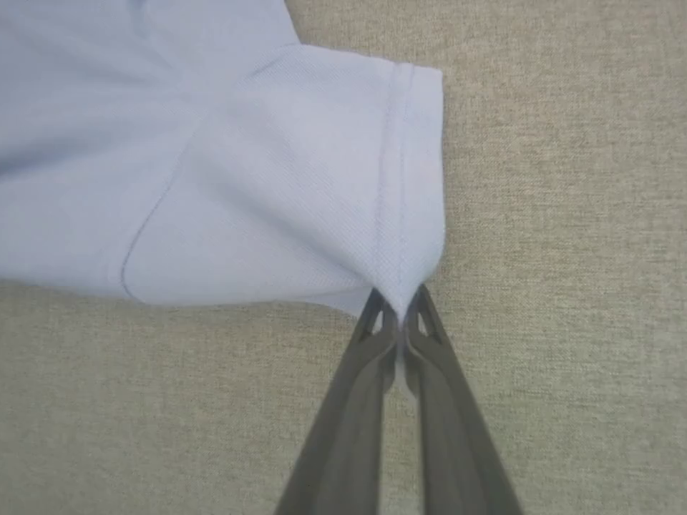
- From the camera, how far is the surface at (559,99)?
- 130 millimetres
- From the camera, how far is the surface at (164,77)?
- 175 millimetres
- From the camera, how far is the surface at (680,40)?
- 120 millimetres
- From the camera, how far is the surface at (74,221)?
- 167 millimetres
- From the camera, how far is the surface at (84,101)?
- 182 millimetres
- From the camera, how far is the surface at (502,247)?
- 131 millimetres
